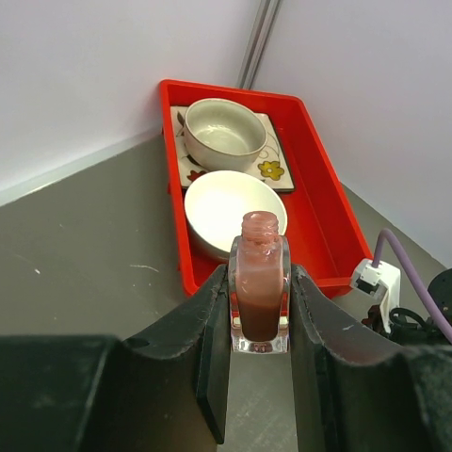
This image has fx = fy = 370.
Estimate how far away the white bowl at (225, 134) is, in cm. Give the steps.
True size: about 14.6 cm
Opposite edges: (185, 135), (266, 135)
Apparent size = 266 - 185 = 81 px
Depth = focal length * true size / apparent size = 370 * 14.6 / 81 = 66.7 cm
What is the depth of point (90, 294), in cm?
48.3
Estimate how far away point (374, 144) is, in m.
0.737
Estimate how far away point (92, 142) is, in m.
0.626
